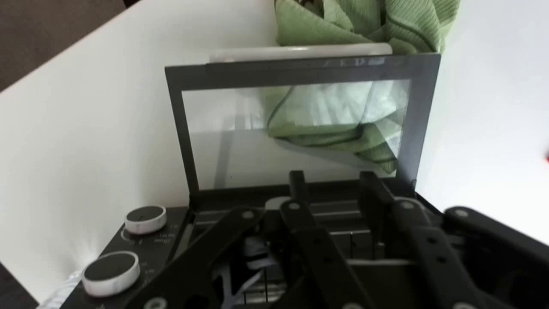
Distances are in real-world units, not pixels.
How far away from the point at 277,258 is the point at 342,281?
49 millimetres

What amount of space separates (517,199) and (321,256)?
472mm

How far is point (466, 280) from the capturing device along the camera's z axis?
0.078 metres

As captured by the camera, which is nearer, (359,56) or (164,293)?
(164,293)

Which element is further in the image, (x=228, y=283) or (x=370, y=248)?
(x=370, y=248)

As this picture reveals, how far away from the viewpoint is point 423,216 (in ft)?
0.397

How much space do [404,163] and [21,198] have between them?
0.477 m

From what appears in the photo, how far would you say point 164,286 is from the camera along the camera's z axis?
3.33 inches

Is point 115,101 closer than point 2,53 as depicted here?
Yes

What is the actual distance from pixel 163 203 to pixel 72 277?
15.2 cm

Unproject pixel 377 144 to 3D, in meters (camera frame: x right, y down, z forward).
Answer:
(0.114, -0.014, 0.354)

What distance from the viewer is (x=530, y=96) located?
40.6cm

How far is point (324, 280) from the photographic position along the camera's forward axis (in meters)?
0.078

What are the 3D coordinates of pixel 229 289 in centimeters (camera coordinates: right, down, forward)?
(-1.5, 4.3, 10.2)

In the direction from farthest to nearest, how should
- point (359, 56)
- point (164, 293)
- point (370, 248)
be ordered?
point (370, 248), point (359, 56), point (164, 293)

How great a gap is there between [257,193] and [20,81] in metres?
0.309

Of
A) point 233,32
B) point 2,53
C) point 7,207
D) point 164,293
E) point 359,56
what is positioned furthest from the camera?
point 2,53

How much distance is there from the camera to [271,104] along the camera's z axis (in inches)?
13.93

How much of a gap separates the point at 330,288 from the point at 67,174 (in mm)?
422

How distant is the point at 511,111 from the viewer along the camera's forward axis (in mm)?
409

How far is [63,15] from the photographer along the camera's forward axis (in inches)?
42.11

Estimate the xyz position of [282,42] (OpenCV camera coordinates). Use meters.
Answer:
(0.008, -0.128, 0.353)

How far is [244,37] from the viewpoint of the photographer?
37.2 centimetres
